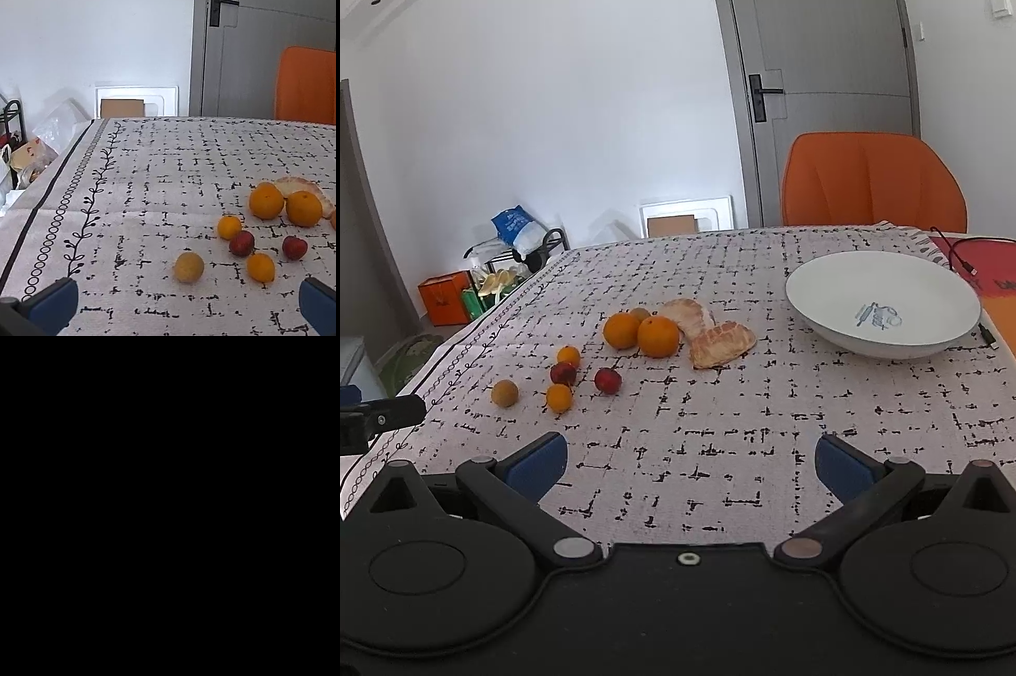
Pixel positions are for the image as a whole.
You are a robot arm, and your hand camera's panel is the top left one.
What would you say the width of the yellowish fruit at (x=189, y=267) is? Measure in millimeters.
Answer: That'd be about 25mm.
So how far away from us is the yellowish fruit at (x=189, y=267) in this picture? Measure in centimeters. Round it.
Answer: Somewhere near 28cm.
